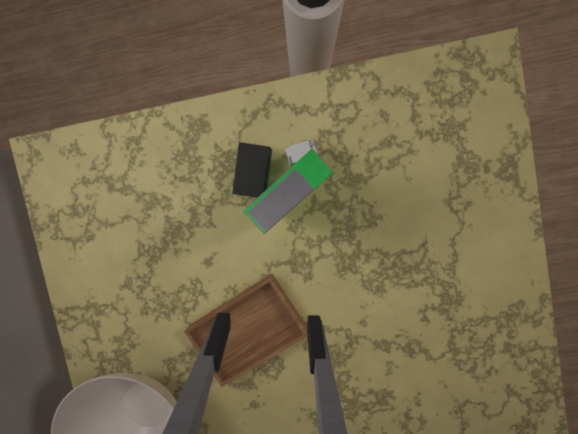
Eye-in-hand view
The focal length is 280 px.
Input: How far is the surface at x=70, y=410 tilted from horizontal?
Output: 59 degrees
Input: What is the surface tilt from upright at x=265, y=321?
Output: 90 degrees
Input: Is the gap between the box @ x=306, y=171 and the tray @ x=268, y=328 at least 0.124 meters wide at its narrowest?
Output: no
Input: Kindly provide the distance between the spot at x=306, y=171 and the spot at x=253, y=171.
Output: 0.161 meters
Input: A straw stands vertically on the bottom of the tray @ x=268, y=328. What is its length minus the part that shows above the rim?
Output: 0.016 meters
